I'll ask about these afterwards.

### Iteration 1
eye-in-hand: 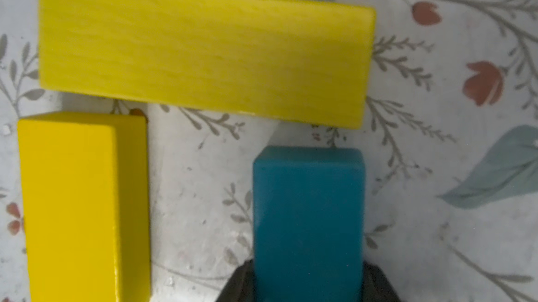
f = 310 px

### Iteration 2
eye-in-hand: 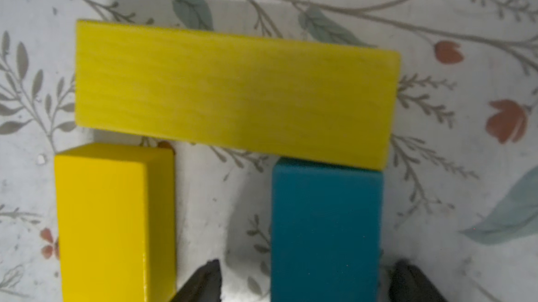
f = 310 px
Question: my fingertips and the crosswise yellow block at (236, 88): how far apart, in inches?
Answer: 2.4

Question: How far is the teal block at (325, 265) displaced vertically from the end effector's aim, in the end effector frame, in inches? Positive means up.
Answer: +0.6

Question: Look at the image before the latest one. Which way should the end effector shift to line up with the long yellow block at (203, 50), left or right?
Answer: left

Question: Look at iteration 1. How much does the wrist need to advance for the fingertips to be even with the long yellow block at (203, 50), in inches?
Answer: 0.6

